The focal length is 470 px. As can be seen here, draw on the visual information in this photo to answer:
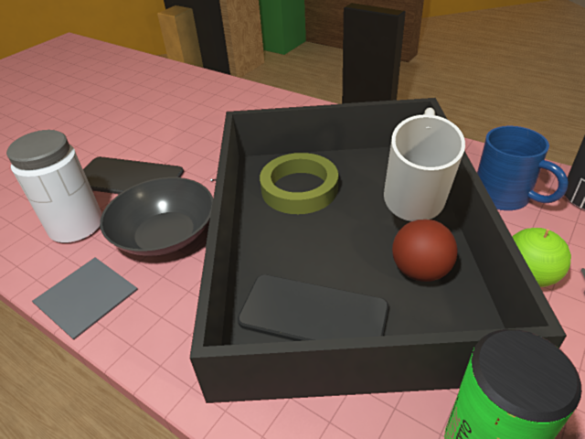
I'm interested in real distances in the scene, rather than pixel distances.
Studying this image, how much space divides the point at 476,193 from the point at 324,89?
217.7cm

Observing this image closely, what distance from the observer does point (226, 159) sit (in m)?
0.58

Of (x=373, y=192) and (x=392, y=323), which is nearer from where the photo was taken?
(x=392, y=323)

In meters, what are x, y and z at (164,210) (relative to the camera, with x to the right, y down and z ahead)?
(-0.170, -0.012, 0.623)

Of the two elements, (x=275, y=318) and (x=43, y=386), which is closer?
(x=275, y=318)

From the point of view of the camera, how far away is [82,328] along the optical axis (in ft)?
1.61

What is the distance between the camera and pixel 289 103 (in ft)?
2.74

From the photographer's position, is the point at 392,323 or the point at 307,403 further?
the point at 392,323

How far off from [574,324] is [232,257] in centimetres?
36.7

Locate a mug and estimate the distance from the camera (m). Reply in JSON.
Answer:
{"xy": [425, 149], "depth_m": 0.508}

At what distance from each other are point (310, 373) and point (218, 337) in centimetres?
10.3

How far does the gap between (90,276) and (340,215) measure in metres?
0.31

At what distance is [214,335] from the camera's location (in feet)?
1.42

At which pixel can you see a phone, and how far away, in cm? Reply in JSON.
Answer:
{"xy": [125, 173], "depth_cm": 68.9}

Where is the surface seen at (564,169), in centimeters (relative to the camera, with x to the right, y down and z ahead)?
(37.7, -6.9, 65.1)

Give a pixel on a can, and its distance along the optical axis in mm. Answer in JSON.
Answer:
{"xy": [515, 390], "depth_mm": 291}

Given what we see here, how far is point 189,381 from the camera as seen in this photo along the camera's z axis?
0.44 m

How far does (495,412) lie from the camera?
0.29m

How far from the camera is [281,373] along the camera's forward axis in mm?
395

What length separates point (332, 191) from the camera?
611 mm
